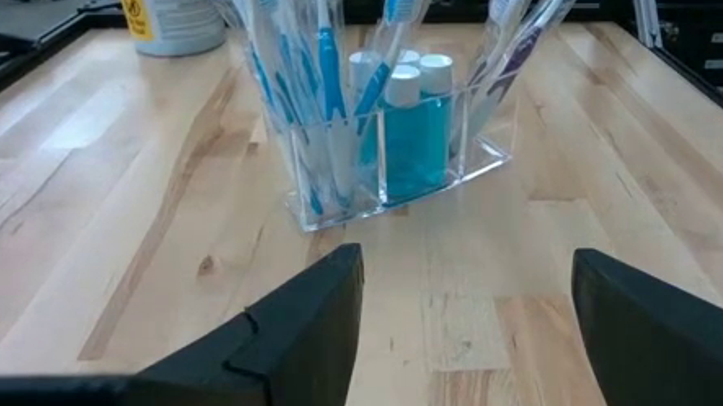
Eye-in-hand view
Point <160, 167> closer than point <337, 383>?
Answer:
No
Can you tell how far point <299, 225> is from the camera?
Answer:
About 376 millimetres
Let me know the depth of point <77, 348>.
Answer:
About 302 millimetres
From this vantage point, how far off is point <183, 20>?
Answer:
About 637 millimetres
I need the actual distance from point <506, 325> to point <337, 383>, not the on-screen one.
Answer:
About 225 millimetres
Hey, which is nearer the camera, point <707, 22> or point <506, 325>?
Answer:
Point <506, 325>
